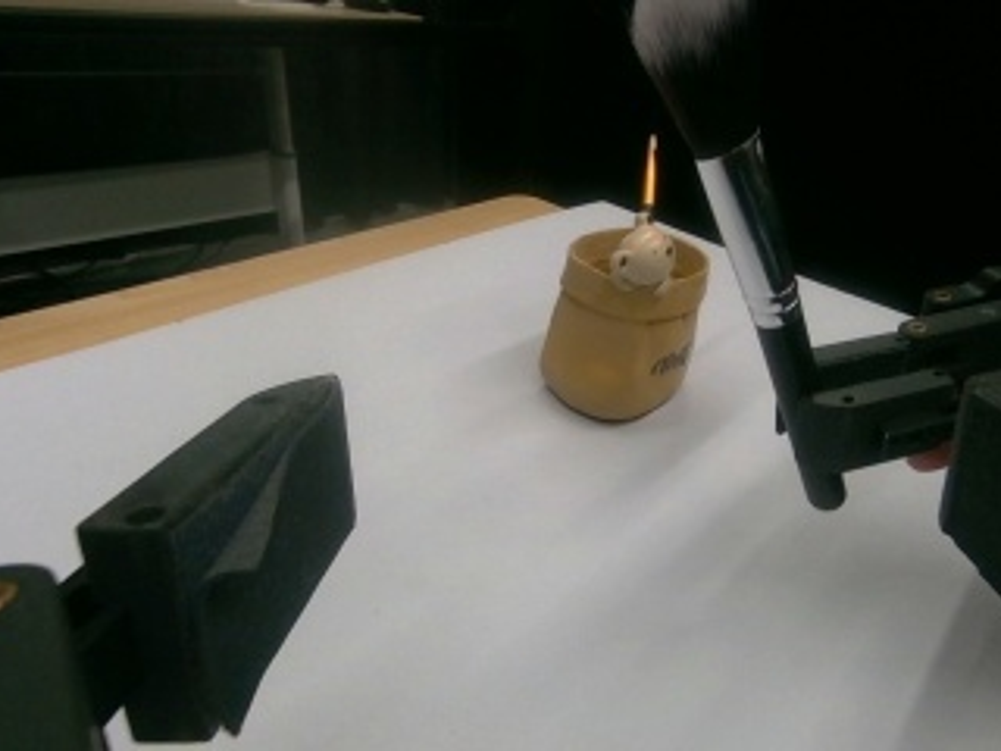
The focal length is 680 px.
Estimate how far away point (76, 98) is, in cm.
134.1
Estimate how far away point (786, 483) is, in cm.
33.1
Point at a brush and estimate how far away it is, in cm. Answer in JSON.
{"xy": [758, 267], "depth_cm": 15.3}
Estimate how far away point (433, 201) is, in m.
1.96
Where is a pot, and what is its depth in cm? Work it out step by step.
Position in the image: (627, 320)
Edges: (553, 304), (692, 343)
Apparent size = sqrt((692 - 553)^2 + (343 - 304)^2) = 144 px
Actual size ≈ 7.4 cm
Depth = focal length * actual size / apparent size = 680 * 7.4 / 144 = 34.9 cm
